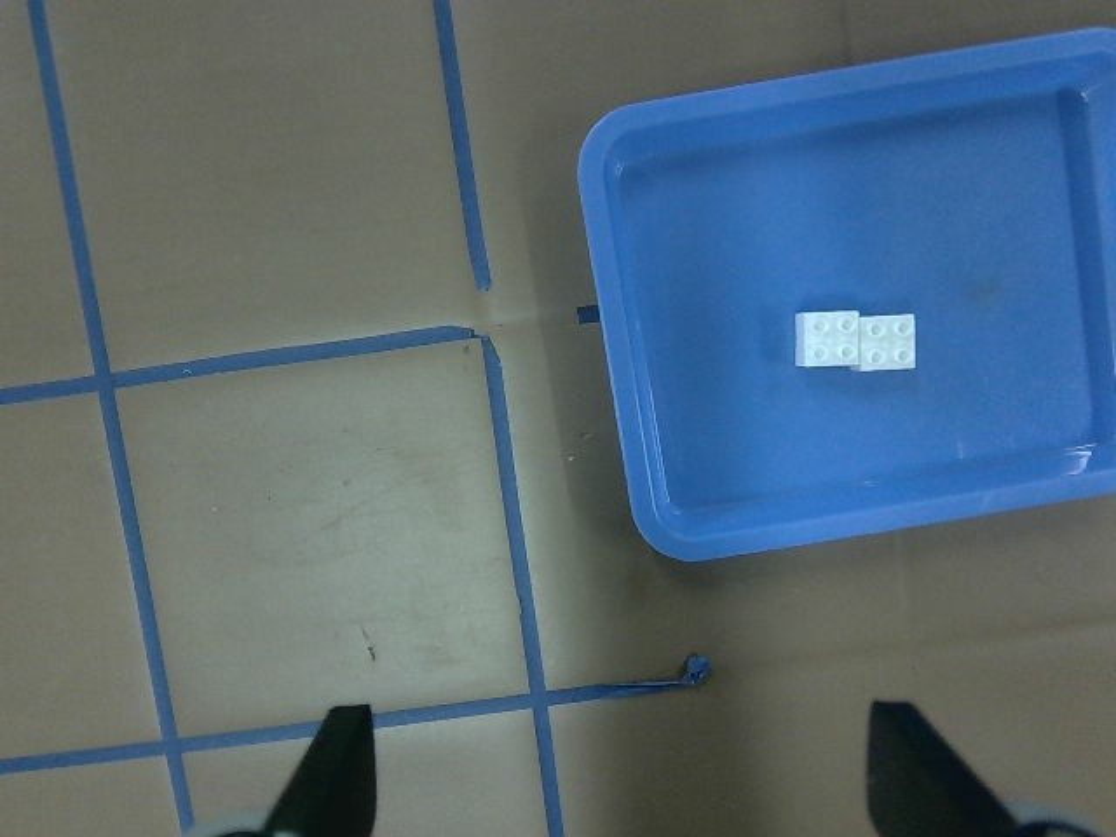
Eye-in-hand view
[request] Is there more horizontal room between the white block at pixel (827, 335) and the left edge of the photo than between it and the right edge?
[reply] yes
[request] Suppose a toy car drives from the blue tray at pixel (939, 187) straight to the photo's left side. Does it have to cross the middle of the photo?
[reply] yes
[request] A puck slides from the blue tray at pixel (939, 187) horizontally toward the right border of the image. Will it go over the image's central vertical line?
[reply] no
